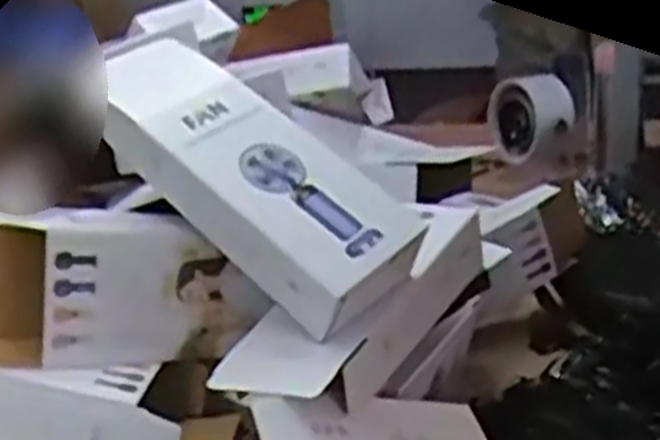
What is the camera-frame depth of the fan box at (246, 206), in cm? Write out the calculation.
Opposite edges: (116, 55), (383, 295)
Real size across the view ≈ 25.3 cm
Apparent size = √((383 - 116)² + (295 - 55)²) = 359 px
Focal length ≈ 960 px
Distance from the camera = focal length · real size / apparent size = 960 · 25.3 / 359 = 67.7 cm
